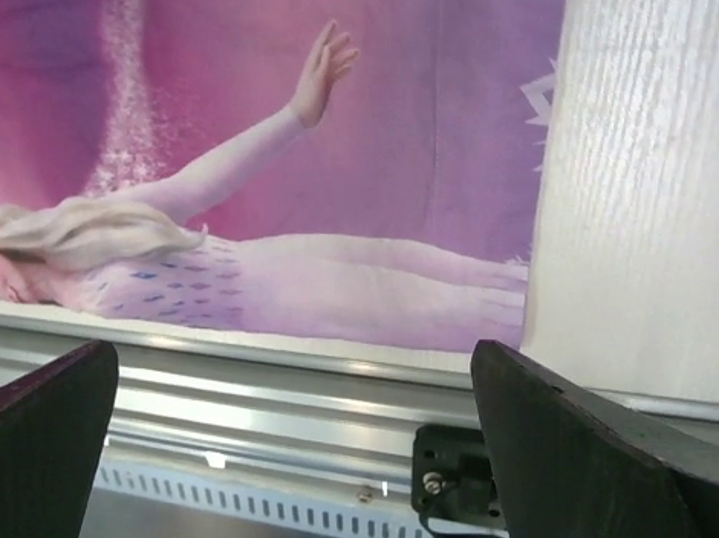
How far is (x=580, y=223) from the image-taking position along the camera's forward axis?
0.921 ft

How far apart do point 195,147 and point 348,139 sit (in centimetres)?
8.0

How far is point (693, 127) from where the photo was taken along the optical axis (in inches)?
9.92

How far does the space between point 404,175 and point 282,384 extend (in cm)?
16.1

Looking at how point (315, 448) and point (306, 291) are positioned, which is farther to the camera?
point (315, 448)

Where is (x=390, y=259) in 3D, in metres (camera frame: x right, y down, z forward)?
(0.015, -0.005, 0.306)

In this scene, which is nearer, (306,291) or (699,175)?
(699,175)

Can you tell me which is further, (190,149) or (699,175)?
(190,149)

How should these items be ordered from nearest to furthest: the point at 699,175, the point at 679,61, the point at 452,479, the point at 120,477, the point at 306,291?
the point at 679,61
the point at 699,175
the point at 306,291
the point at 452,479
the point at 120,477

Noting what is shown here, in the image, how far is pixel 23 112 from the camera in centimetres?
30.0

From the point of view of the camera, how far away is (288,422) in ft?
1.260

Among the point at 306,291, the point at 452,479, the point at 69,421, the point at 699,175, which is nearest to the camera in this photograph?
the point at 69,421

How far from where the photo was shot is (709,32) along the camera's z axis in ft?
0.768

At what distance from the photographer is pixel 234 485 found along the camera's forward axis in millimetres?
421

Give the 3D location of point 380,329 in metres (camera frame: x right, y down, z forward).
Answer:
(0.011, 0.033, 0.329)

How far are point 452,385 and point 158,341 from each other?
18.4cm

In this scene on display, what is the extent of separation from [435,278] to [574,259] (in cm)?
6.6

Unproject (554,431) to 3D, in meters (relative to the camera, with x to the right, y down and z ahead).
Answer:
(0.033, 0.028, 0.105)

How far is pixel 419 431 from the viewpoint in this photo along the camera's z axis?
14.15 inches

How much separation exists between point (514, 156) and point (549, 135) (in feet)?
0.055

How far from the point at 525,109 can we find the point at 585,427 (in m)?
0.191

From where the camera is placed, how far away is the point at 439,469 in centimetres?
36.8

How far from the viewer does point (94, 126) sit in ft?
0.982
